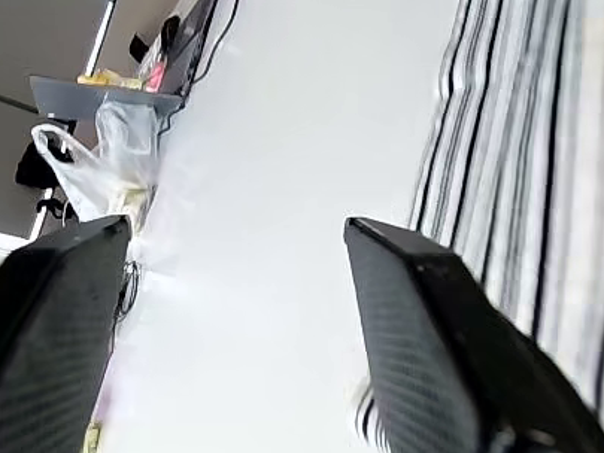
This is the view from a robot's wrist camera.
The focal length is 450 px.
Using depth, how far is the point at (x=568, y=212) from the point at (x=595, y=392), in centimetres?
The actual distance between the point at (x=568, y=212) and the point at (x=595, y=392) is close to 5.9 cm.
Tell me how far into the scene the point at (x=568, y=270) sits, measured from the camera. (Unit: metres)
The depth of the point at (x=568, y=270) is 0.163 m.
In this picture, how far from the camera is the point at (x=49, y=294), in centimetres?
From where the picture was taken, the point at (x=49, y=294) is about 6.3 cm away.
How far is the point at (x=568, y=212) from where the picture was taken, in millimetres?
The z-distance from the camera to the point at (x=568, y=212) is 168 mm.
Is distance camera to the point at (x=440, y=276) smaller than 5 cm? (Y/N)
N
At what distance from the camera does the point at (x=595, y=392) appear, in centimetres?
The distance between the lens and the point at (x=595, y=392) is 14.4 cm.
